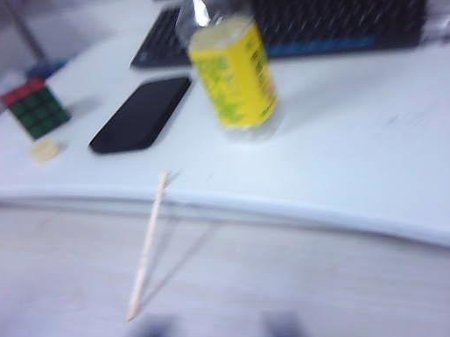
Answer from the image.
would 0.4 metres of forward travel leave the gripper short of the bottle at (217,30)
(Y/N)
N.
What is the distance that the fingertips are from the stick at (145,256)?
The gap is 0.319 metres.
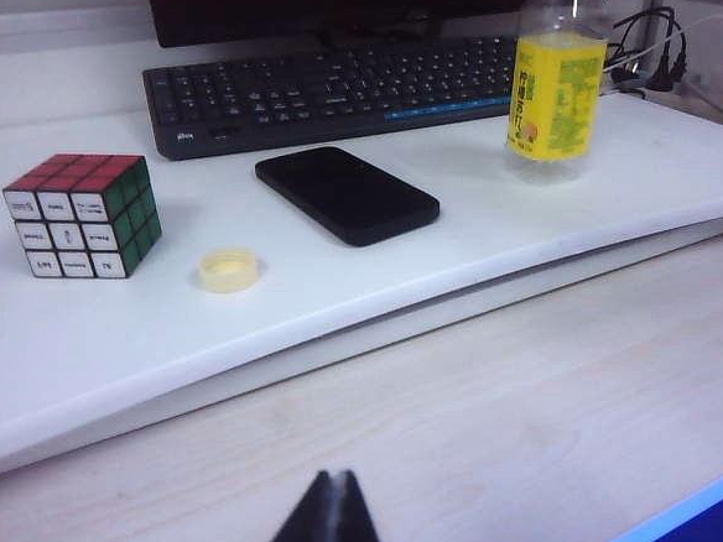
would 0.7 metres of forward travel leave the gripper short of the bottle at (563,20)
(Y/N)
N.
